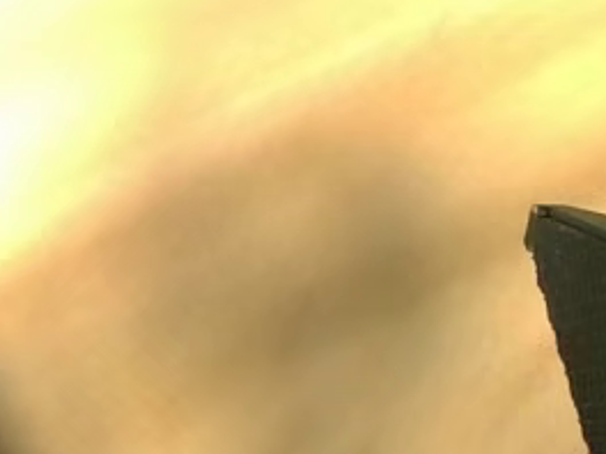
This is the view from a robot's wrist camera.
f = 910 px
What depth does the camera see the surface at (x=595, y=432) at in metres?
0.099
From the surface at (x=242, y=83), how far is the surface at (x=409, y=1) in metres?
0.046
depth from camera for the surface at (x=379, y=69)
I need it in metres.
0.210
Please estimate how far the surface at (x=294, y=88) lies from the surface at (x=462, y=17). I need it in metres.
0.044
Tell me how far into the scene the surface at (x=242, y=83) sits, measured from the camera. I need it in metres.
0.209
